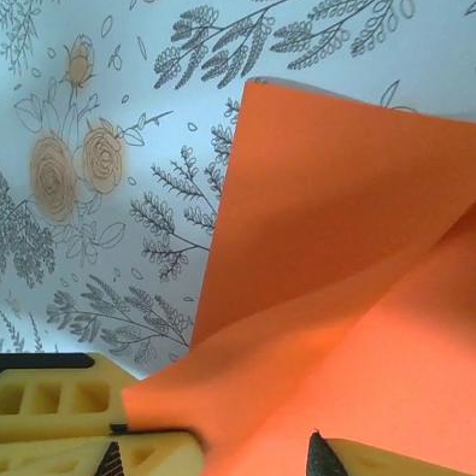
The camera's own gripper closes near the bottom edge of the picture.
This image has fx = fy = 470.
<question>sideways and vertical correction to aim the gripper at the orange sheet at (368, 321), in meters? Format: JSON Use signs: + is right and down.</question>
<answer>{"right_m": 0.040, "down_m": -0.011}</answer>
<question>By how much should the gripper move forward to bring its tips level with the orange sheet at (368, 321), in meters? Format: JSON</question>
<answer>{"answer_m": 0.037}</answer>
